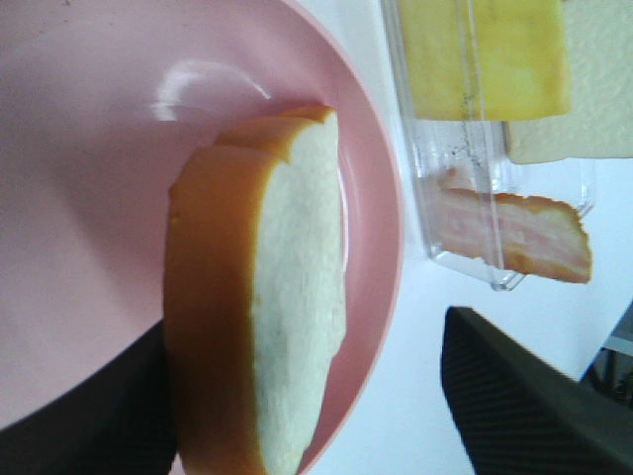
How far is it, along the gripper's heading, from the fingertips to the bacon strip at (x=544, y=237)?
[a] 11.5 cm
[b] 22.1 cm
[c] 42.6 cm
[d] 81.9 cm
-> a
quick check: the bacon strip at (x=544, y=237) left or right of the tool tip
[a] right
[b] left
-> a
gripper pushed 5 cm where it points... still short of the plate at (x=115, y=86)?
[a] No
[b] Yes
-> b
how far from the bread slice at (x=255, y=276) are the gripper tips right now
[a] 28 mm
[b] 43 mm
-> b
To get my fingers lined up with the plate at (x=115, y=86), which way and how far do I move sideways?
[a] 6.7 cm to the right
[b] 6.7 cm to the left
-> b
